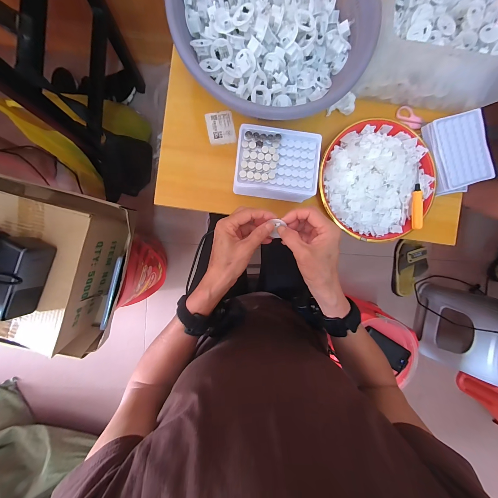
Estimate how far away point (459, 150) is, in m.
0.412
